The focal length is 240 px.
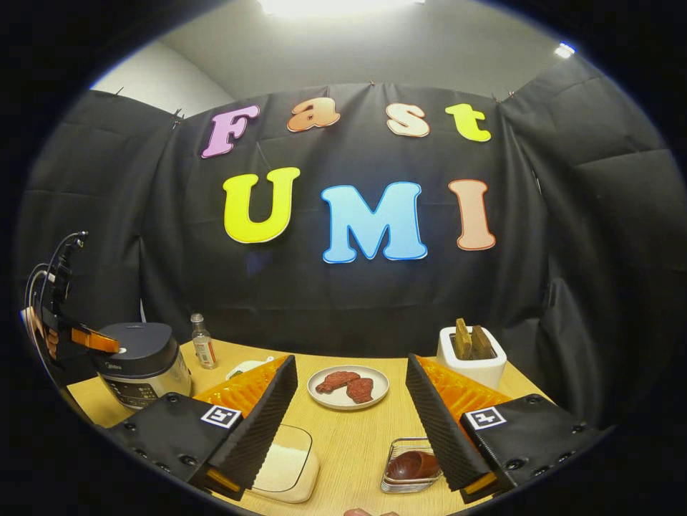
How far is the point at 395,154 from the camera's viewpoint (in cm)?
79.6

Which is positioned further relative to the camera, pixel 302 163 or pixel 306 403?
pixel 302 163

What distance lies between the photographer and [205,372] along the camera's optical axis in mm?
535

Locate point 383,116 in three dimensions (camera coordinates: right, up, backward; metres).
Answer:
(0.164, 0.706, -0.819)

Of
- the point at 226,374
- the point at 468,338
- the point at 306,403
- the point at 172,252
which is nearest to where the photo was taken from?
the point at 468,338

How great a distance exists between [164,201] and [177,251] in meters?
0.30

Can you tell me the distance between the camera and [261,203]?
2.630ft

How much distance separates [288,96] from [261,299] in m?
1.05

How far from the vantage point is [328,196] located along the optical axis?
0.79 meters

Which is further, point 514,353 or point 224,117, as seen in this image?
point 224,117

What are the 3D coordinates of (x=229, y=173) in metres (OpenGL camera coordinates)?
(-0.478, 0.400, -0.812)

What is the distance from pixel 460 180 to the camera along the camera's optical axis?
77.2cm

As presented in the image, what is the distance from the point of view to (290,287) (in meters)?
0.79

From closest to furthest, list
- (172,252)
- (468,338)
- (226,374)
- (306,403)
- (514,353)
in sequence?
(468,338), (306,403), (226,374), (514,353), (172,252)

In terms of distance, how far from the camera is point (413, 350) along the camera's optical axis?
0.74m

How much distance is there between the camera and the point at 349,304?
77.0cm

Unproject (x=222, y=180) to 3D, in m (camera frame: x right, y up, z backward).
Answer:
(-0.509, 0.368, -0.812)

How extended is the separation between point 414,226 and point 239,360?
0.81 metres

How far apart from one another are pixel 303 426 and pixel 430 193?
2.921ft

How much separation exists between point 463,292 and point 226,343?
0.95 meters

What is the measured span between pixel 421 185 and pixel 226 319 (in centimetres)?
96.4

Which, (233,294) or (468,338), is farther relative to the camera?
(233,294)

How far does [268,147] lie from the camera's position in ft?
2.65
